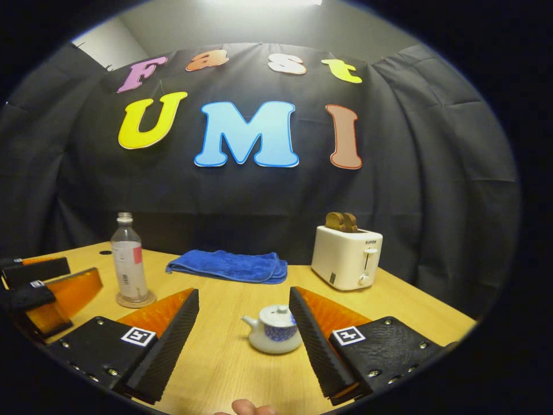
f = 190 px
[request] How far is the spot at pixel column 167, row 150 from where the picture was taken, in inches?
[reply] Approximately 21.2in.
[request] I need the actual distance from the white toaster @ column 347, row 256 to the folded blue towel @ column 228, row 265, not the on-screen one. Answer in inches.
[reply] Approximately 12.4in.
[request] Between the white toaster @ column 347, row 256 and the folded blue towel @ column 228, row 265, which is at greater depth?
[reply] The folded blue towel.
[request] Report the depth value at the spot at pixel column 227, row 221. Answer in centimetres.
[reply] Approximately 58.2cm.
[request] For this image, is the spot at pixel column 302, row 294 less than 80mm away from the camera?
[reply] No.
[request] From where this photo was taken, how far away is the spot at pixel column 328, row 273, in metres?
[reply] Approximately 0.449m.
